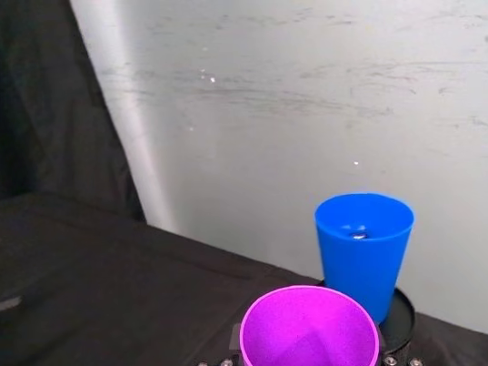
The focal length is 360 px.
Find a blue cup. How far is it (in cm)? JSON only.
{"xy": [363, 228], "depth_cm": 26.1}
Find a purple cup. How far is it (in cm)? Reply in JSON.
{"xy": [309, 340], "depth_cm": 16.0}
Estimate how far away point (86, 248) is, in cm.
53.8
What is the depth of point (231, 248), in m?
0.97
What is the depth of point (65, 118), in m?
0.78
